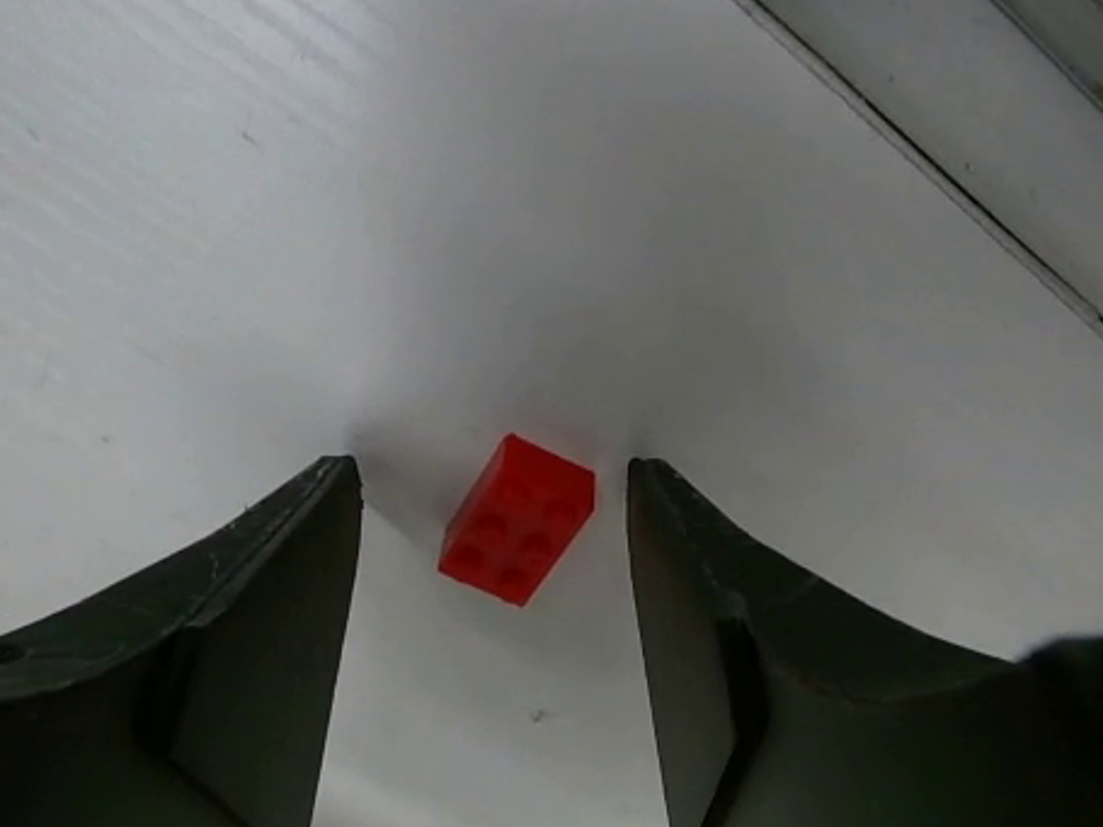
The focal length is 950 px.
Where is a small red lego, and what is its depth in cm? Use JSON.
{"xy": [529, 503], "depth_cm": 14.3}
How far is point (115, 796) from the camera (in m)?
0.06
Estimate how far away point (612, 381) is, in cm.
14.2
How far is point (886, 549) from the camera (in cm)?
15.5
